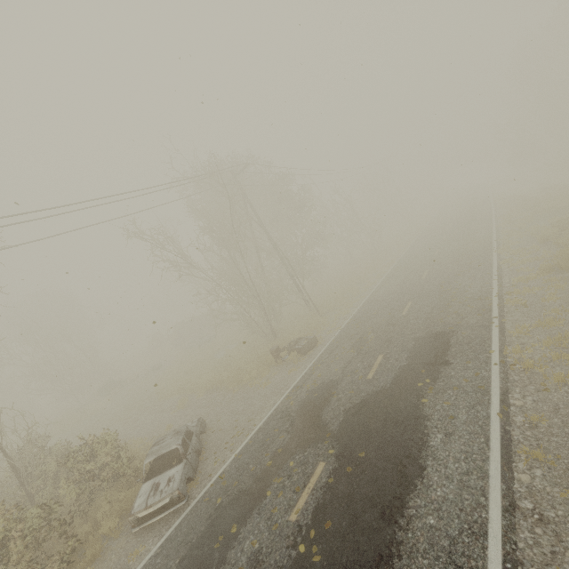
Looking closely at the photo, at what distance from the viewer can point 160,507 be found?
8172 millimetres

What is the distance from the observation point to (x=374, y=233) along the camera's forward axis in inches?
1291

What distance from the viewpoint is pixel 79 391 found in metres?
28.7

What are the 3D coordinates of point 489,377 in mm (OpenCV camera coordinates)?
(5470, 2480, 7594)

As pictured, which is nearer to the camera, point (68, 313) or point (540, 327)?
point (540, 327)

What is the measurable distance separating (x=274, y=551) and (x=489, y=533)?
3.89 m

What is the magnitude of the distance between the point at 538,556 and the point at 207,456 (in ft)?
30.6

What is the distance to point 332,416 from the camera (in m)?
8.82

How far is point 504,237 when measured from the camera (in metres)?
18.0

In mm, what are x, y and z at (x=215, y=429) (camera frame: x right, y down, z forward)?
(-2908, 6135, 12008)

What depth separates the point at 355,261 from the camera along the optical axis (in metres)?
34.9

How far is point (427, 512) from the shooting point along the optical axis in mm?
5152

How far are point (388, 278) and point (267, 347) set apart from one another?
10.3 metres

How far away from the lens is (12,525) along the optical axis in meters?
7.66

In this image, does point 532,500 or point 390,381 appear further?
point 390,381

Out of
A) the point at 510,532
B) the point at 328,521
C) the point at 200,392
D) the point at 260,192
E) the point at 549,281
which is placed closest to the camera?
the point at 510,532

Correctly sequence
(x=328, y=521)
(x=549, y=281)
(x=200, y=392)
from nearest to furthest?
(x=328, y=521) < (x=549, y=281) < (x=200, y=392)

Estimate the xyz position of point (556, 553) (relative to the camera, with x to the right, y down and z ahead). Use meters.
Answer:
(3.92, 3.87, 4.09)

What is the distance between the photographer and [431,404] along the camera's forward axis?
24.6 ft

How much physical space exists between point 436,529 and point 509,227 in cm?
2197

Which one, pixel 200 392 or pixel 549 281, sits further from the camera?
pixel 200 392
